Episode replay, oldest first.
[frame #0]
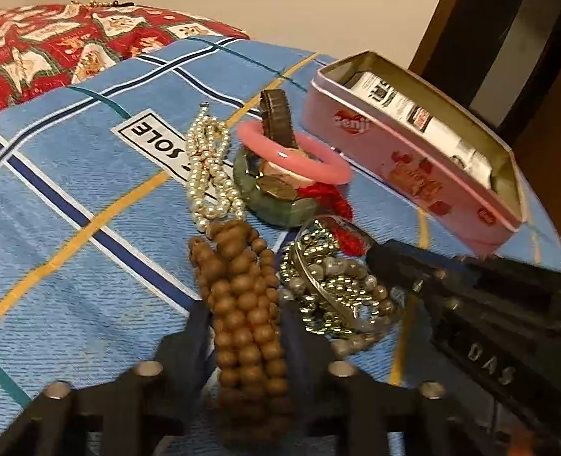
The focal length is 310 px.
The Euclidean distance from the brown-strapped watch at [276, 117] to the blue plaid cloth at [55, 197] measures thirteen centimetres.
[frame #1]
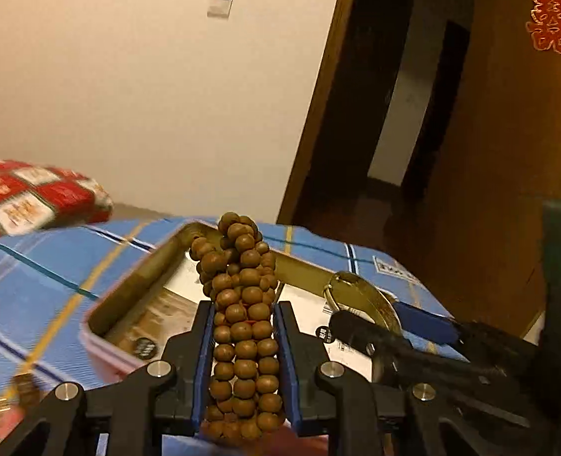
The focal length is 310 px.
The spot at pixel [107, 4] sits eighty-six centimetres from the camera.
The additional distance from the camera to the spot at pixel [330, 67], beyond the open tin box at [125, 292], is ninety-two centimetres.
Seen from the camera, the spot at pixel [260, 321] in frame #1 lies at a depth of eleven centimetres.
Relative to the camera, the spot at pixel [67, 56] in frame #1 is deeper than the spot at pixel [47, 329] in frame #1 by seventy-seven centimetres.
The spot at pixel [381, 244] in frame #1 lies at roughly two hundred seven centimetres from the camera.
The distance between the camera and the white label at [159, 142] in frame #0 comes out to seventeen centimetres.
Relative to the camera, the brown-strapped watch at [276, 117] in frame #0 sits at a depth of eighteen centimetres.
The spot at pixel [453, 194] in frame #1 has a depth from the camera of one hundred thirty-four centimetres.
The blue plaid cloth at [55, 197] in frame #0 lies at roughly twelve centimetres from the camera.
